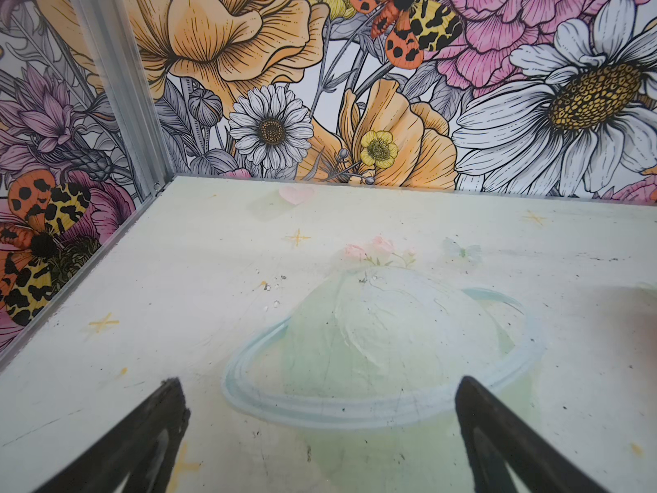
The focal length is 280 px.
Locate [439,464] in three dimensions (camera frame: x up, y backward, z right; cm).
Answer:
(-12.8, -17.9, 6.9)

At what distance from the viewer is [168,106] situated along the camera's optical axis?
1.327 feet

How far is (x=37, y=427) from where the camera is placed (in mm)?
179

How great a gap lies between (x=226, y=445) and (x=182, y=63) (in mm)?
425

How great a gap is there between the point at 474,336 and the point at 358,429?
13.0 centimetres

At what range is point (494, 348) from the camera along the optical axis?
24.1 cm

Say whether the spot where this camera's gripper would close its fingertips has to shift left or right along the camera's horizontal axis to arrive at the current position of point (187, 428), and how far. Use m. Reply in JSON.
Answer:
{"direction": "left", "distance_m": 0.091}

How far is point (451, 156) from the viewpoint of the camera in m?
0.43

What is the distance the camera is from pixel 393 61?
362 mm

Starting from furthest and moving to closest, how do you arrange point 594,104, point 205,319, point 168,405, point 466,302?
point 594,104
point 466,302
point 205,319
point 168,405

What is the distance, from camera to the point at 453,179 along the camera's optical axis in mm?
460

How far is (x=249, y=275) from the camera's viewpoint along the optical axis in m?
0.29

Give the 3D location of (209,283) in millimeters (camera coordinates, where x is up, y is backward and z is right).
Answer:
(-34, -275, -120)

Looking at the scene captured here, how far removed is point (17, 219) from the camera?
0.852 feet

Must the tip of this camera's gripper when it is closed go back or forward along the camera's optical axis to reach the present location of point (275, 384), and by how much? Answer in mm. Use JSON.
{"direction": "forward", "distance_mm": 113}

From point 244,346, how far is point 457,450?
0.17 metres

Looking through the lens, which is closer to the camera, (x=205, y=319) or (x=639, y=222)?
(x=205, y=319)

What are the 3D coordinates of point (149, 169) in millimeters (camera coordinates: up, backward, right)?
(115, -430, -284)

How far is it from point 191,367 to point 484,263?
1.018ft

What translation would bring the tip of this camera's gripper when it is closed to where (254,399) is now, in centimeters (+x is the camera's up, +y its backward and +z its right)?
(-5.4, -10.5, -5.0)

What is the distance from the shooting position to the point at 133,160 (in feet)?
1.34

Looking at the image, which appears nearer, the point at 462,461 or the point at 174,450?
the point at 174,450

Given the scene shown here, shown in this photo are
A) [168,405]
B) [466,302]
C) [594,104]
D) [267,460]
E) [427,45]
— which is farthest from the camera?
[594,104]

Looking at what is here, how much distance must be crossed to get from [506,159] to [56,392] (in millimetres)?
576

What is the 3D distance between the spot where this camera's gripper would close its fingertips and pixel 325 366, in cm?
13.1

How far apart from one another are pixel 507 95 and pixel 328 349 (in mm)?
398

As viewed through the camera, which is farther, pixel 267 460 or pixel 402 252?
pixel 402 252
